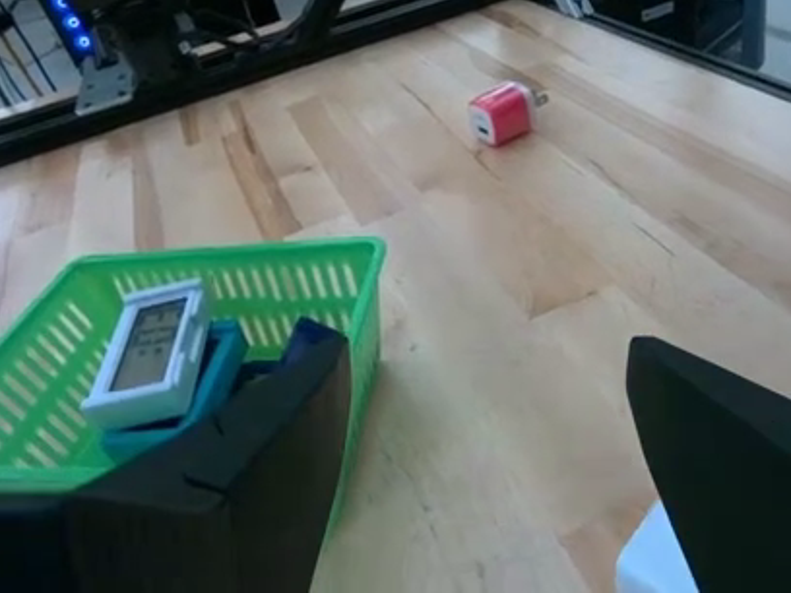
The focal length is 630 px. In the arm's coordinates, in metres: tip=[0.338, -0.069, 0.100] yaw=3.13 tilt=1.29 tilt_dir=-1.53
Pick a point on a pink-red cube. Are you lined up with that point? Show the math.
Pink-red cube: pixel (503, 113)
Going straight down, the gripper lands: below the image
Gap right in the image ≈ 0.015 m
Gap up in the image ≈ 0.293 m
Image right, in the arm's axes = (cos(yaw), sin(yaw)) = (cos(3.13), sin(3.13)) = (-1.000, 0.012)
Image up, in the arm's axes = (-sin(yaw), cos(yaw)) = (-0.012, -1.000)
Move = gap right * image right + gap up * image up = 0.015 * (-1.000, 0.012) + 0.293 * (-0.012, -1.000) = (-0.019, -0.293) m
New position = tip + move = (0.338, -0.069) + (-0.019, -0.293) = (0.319, -0.362) m
Distance to move = sqrt((-0.019)^2 + (-0.293)^2) = 0.294 m
Lined up (within 0.02 m)? 0.294 >= 0.02, so no
